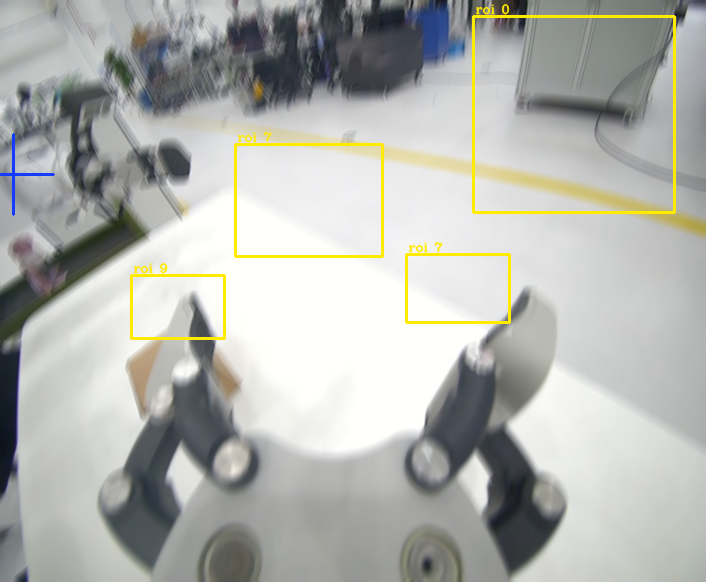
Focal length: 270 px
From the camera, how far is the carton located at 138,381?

Looks like 11.5 inches.

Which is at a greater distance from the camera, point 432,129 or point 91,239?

That would be point 432,129.

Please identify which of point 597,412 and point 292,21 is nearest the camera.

Point 597,412, by the look of it.

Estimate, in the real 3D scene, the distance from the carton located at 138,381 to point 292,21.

It comes to 149.8 inches.

